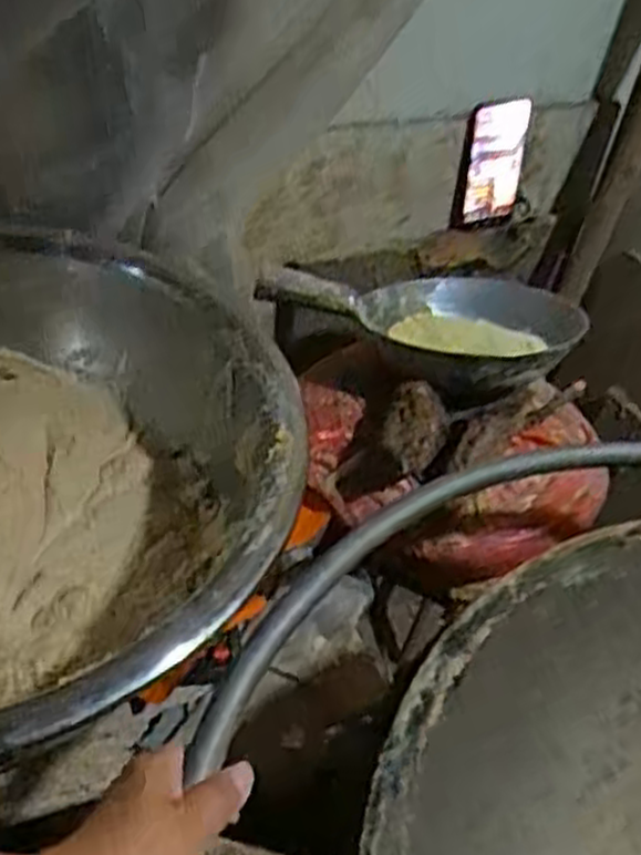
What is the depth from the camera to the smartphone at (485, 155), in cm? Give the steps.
Opposite edges: (504, 99), (479, 226)
True size across the line of sight: about 16.3 cm
Apparent size = sqrt((504 - 479)^2 + (226 - 99)^2) = 129 px
Focal length: about 870 px
Depth = focal length * true size / apparent size = 870 * 16.3 / 129 = 109.9 cm
